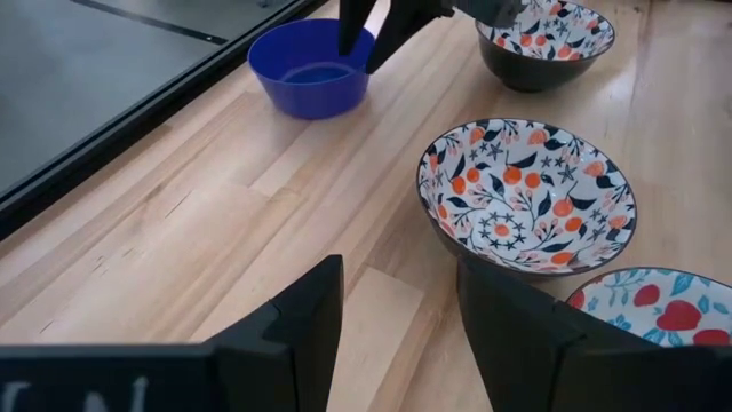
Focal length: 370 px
The lateral correction needed for the blue mini bowl at column 332, row 93 is to the left.
The lateral correction needed for the patterned bowl at column 519, row 58 is to the right.
The lateral correction needed for the round floral ceramic bowl at column 665, row 303 is to the right.
In the wrist view, the vertical jog that puts the tool tip in line with the blue mini bowl at column 332, row 93 is 4.1cm up.
The fingertips would come level with the patterned bowl at column 519, row 58 after a forward move of 23.4cm.
